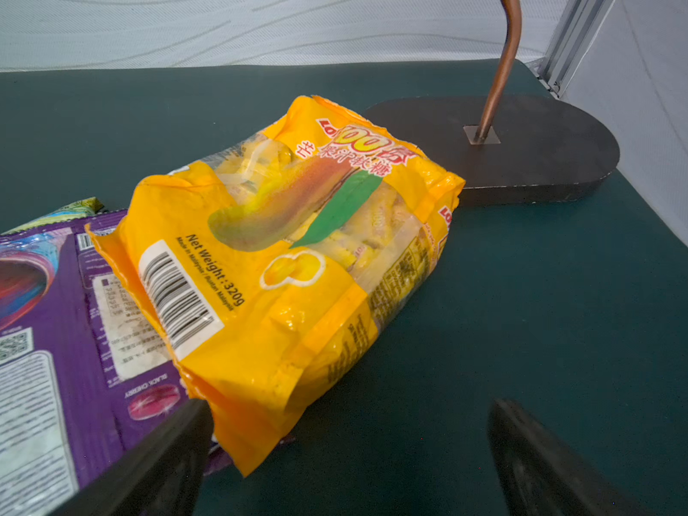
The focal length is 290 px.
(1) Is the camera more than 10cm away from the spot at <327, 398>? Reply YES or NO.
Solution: YES
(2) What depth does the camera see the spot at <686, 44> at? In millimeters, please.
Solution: 268mm
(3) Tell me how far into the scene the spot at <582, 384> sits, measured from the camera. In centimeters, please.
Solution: 16.1cm
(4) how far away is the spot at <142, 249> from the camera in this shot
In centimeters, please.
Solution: 13.4cm
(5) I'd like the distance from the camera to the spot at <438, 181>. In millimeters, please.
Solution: 174mm
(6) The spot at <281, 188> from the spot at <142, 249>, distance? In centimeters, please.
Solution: 7.6cm
